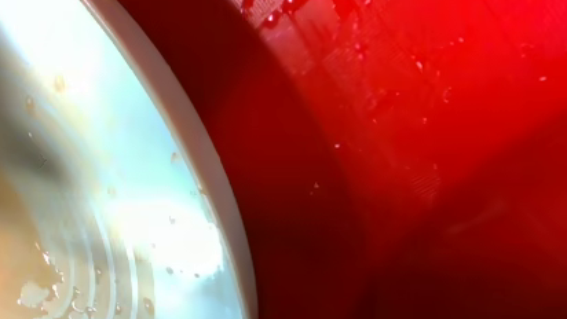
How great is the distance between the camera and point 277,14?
0.081m

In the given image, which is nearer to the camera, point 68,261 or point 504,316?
point 504,316

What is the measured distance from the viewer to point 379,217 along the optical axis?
85 millimetres

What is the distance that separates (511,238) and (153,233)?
6.9 cm

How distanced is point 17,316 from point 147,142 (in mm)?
74

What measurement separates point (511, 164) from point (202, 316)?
0.224ft

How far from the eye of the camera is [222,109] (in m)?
0.089

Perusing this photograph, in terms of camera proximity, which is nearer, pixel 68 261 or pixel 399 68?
pixel 399 68

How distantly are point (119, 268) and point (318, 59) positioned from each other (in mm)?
65

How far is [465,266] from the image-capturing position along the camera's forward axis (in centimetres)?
8.2

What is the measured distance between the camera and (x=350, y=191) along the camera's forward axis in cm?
8.5

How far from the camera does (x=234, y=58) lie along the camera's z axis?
86 mm

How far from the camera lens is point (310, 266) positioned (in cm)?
9.3

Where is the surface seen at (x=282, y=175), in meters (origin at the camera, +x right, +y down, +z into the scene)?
(0.000, 0.003, 0.089)

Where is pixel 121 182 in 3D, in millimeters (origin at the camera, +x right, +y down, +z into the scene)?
(-34, 5, 93)

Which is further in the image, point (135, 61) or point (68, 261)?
point (68, 261)

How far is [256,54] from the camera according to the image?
84 millimetres

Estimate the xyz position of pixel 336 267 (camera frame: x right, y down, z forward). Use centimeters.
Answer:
(1.1, 2.2, 9.1)

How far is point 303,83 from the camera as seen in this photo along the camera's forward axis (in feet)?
0.271

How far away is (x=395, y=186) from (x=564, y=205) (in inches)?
1.03
